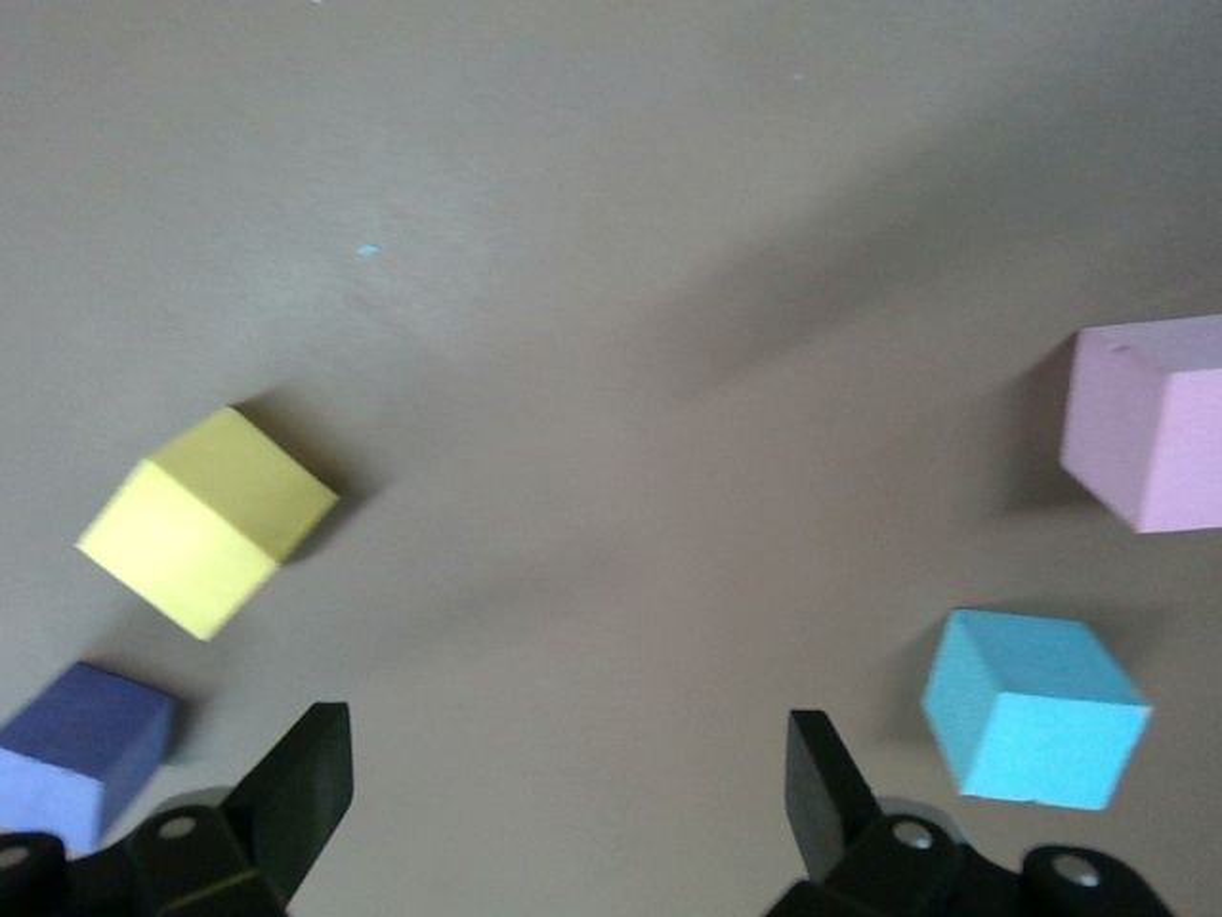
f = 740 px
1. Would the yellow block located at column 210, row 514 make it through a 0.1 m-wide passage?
Yes
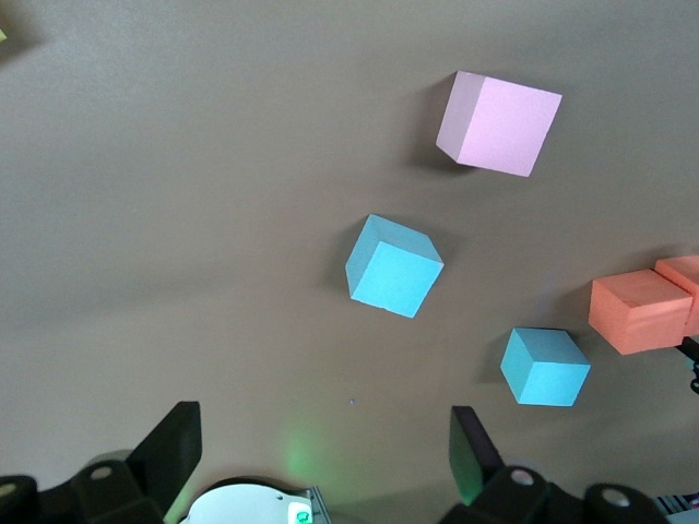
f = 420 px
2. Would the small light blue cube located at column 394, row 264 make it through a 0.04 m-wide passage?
No
